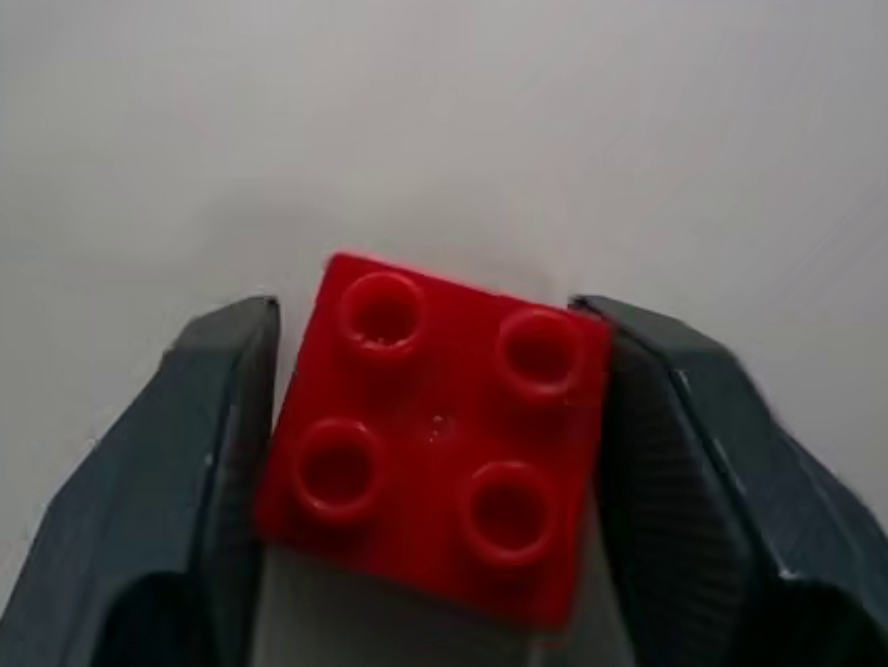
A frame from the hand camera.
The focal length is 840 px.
How wide do my fingers need to spread to hold the red block? Use centimeters. Roughly is fine. Just the number.
Answer: 3
From where this photo was taken, how far away is the red block? Use centimeters. Roughly is fine. Just the number.
Answer: 8
